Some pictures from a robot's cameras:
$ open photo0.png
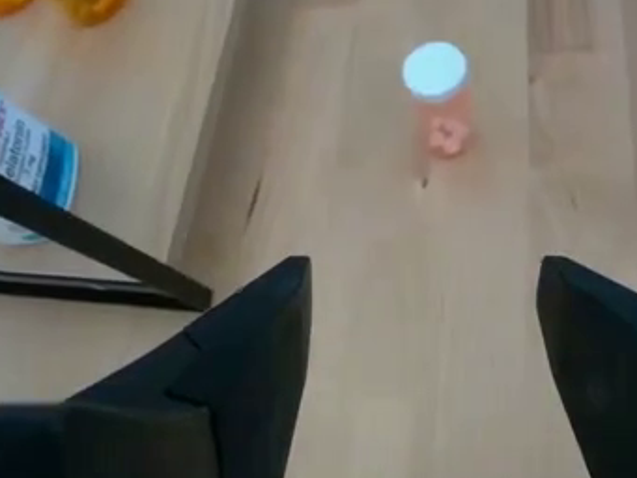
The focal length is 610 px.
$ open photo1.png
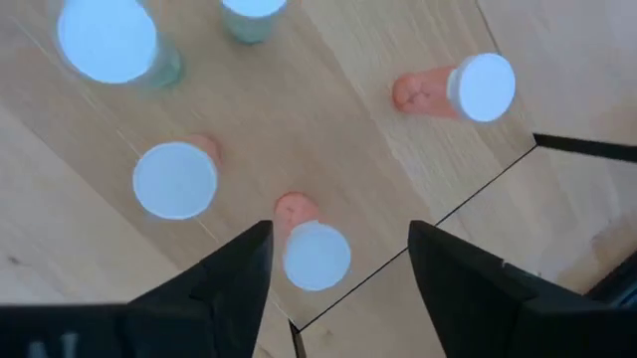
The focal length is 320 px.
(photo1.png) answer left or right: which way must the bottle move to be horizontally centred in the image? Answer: left
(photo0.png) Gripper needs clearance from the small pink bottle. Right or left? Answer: left
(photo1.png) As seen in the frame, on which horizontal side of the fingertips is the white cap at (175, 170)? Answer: left
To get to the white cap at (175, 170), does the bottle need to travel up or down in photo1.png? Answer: down
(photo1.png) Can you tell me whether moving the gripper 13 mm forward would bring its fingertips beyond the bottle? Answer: no
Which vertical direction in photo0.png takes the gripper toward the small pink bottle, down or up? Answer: up
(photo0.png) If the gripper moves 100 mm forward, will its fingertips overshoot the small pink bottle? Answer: no
